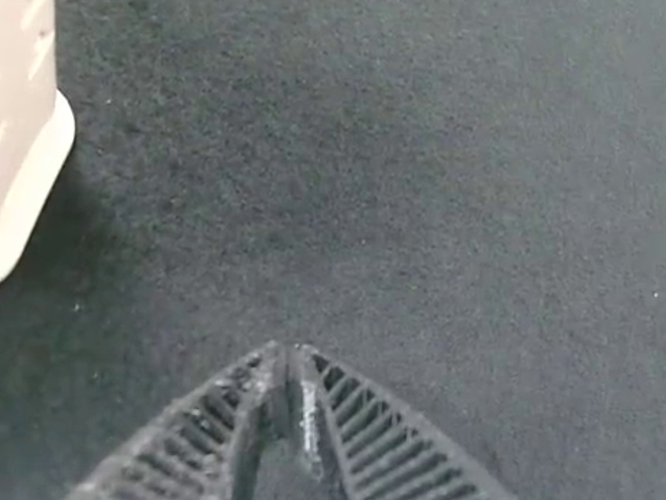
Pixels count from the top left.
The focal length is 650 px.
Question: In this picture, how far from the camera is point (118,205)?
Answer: It's 7.6 in away.

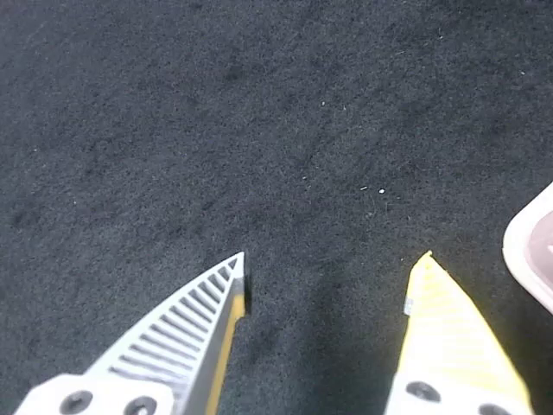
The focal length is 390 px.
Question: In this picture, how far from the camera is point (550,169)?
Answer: It's 7.1 in away.

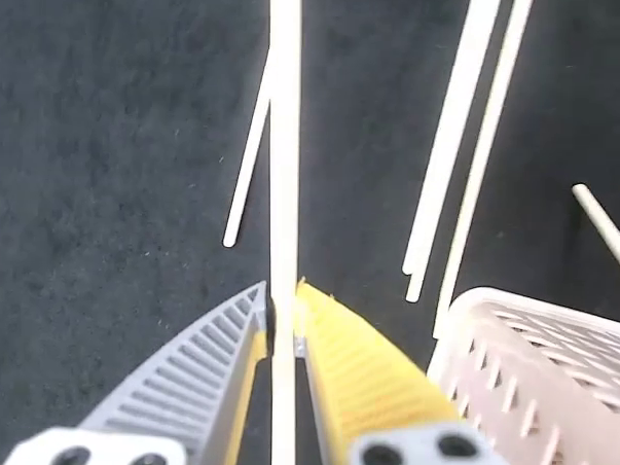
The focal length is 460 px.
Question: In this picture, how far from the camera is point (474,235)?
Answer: It's 10.7 in away.

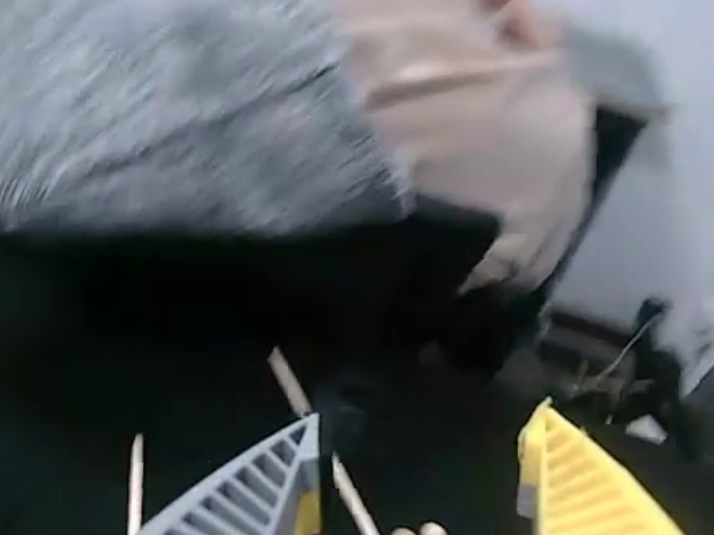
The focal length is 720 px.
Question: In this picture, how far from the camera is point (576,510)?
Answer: It's 4.0 in away.

